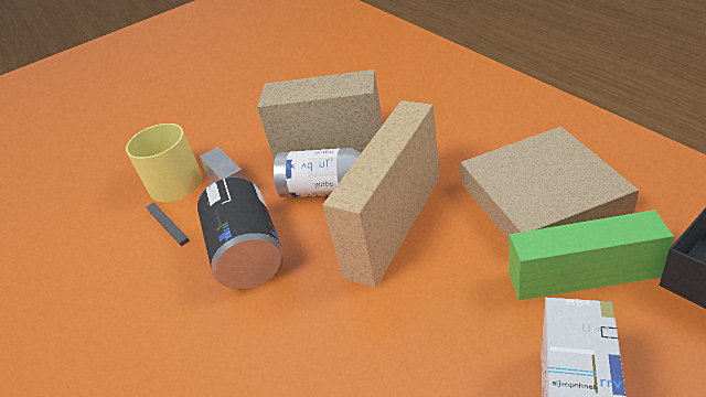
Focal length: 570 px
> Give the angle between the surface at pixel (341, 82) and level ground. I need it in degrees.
0
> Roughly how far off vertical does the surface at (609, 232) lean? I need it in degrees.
90
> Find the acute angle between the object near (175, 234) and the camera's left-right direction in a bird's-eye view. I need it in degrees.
50
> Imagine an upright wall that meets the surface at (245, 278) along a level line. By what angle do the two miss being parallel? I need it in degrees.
0
